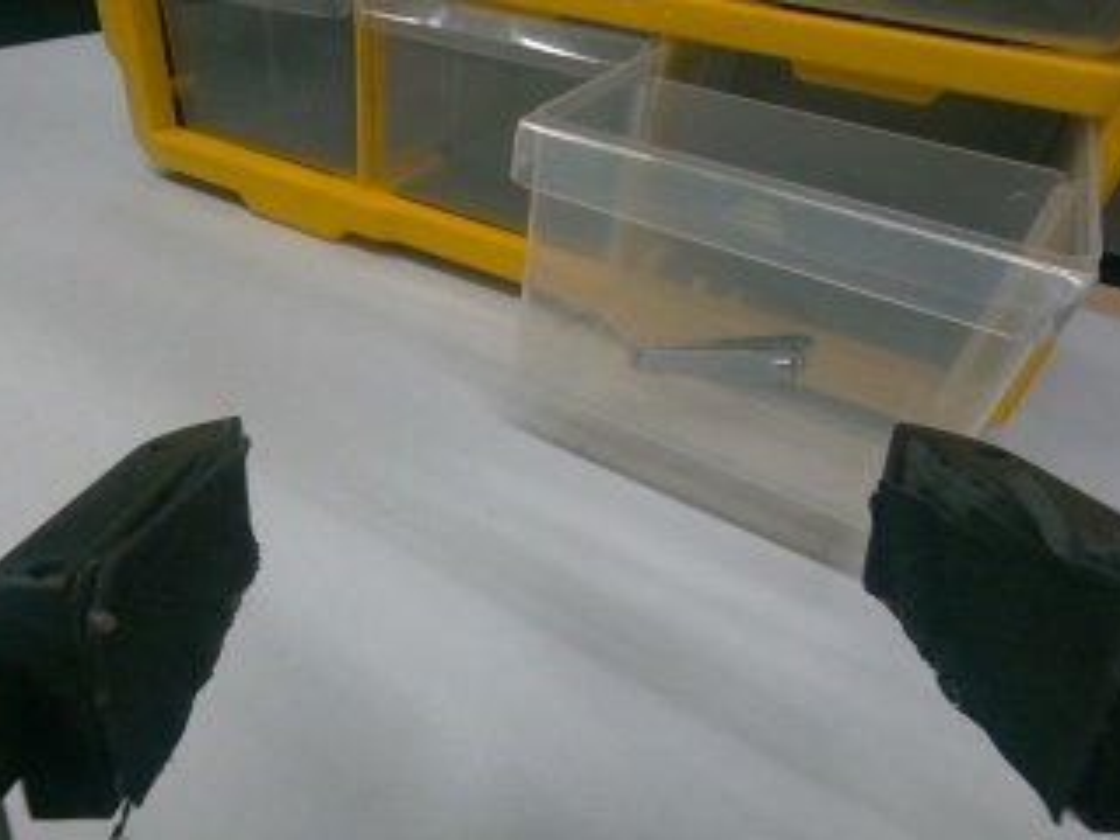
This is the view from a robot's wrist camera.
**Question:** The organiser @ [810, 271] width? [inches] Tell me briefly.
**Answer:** A gripper closing on the organiser @ [810, 271] needs an opening of about 4.4 inches.

